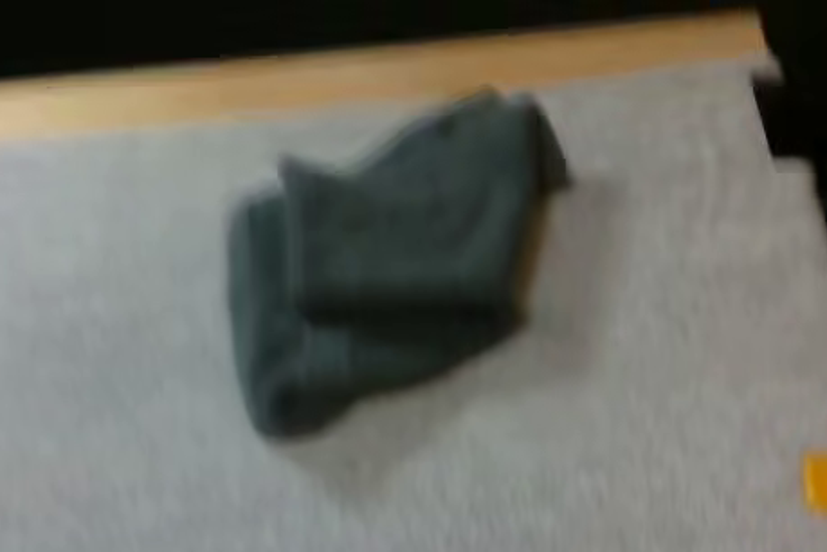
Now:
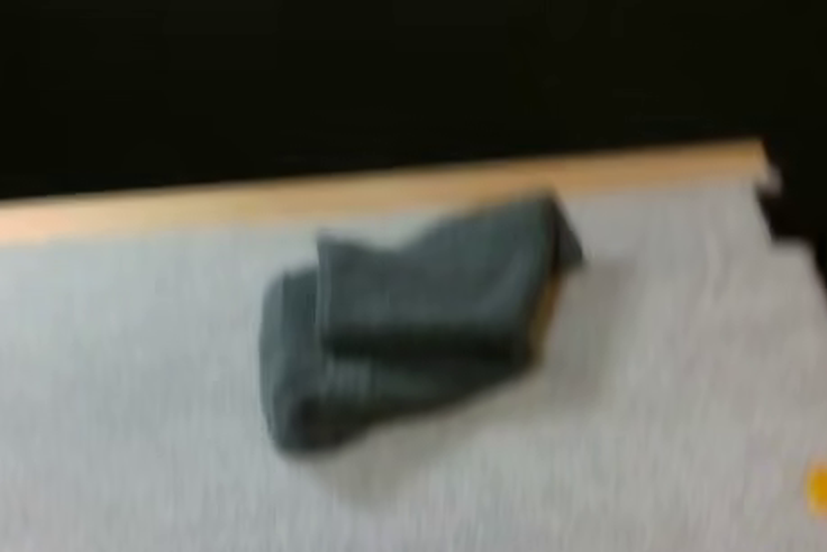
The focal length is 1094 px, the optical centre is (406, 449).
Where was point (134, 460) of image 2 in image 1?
[105, 444]
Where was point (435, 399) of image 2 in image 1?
[415, 368]
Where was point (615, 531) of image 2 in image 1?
[609, 533]
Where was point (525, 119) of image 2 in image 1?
out of view
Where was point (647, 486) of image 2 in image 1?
[641, 476]
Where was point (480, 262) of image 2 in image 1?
[454, 203]
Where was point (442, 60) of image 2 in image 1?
out of view
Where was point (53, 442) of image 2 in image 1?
[18, 420]
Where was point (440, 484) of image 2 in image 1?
[426, 474]
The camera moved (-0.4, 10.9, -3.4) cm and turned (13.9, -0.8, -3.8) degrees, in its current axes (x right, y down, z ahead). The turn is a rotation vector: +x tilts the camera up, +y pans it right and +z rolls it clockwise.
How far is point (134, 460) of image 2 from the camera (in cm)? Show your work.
Match in image 1: (105, 444)
Lens distortion: small
With the camera's turn undone = (105, 444) rotated by (-13.9, 0.8, 3.8) degrees = (106, 693)
Parallax in y = 693 - 460 = 233 px
Pixels from centre = 693 - 449 = 244 px
Depth = (focal length * move down - pixels from centre * move ahead) / parallax = (1094 * 10.9 - 244 * (-3.4)) / 233 = (11924.6 - (-829.6)) / 233 = 12754.2 / 233 = 54.7 cm
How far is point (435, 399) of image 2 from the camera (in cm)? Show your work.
Match in image 1: (415, 368)
Lens distortion: small
With the camera's turn undone = (415, 368) rotated by (-13.9, 0.8, 3.8) degrees = (427, 636)
Parallax in y = 636 - 399 = 237 px
Pixels from centre = 636 - 449 = 187 px
Depth = (focal length * move down - pixels from centre * move ahead) / parallax = (1094 * 10.9 - 187 * (-3.4)) / 237 = (11924.6 - (-635.8)) / 237 = 12560.4 / 237 = 53.0 cm
